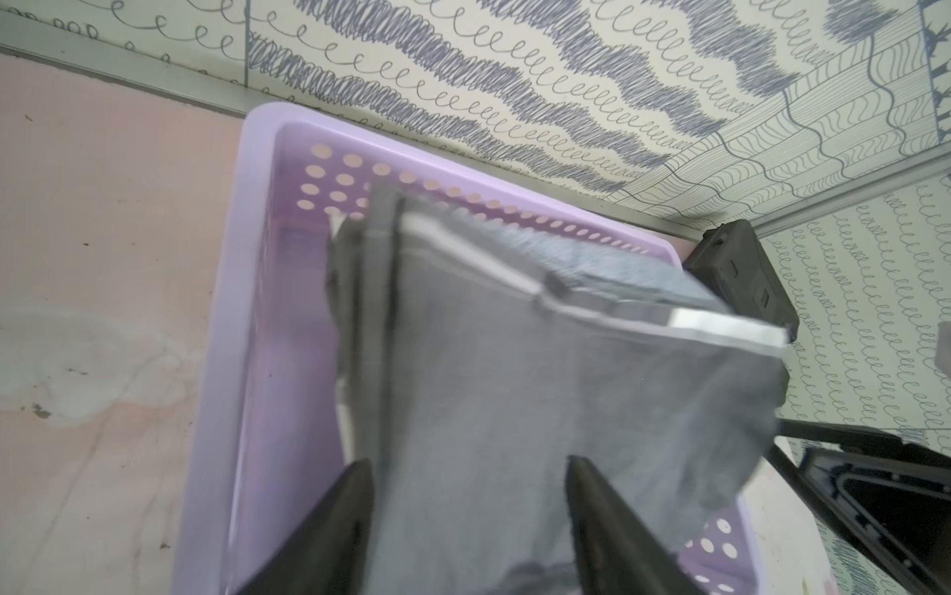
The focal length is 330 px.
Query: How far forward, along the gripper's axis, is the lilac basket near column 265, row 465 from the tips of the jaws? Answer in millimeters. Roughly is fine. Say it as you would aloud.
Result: Forty-seven millimetres.
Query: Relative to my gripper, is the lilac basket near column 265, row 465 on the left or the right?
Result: Left.
